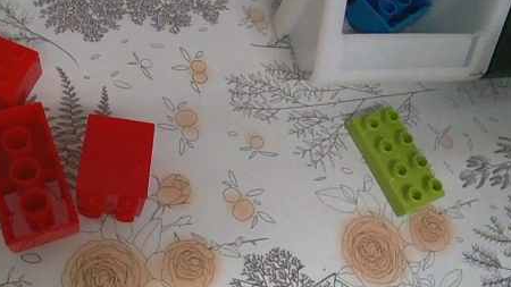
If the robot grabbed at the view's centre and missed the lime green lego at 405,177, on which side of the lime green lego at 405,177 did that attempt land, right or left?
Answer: left
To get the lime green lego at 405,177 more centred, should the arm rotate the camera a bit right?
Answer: yes
